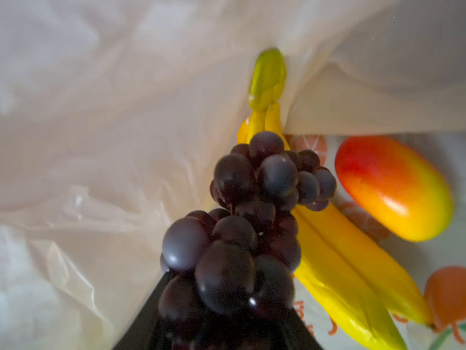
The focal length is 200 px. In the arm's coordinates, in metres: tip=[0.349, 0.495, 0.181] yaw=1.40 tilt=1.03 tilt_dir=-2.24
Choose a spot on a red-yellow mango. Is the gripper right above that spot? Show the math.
Red-yellow mango: pixel (393, 187)
Going straight down, the gripper lands at: (336, 231)
Error right in the picture ≈ 0.034 m
Error up in the picture ≈ 0.037 m
Picture right, in the arm's axes = (cos(yaw), sin(yaw)) = (cos(1.40), sin(1.40)) = (0.170, 0.985)
Picture up, in the arm's axes = (-sin(yaw), cos(yaw)) = (-0.985, 0.170)
Move = error right × picture right + error up × picture up = 0.034 × (0.170, 0.985) + 0.037 × (-0.985, 0.170) = (-0.031, 0.040) m
New position = tip + move = (0.349, 0.495) + (-0.031, 0.040) = (0.318, 0.535) m
Length of the move = √((-0.031)² + 0.040²) = 0.051 m
Lined up (within 0.02 m)? 0.051 ≥ 0.02, so no
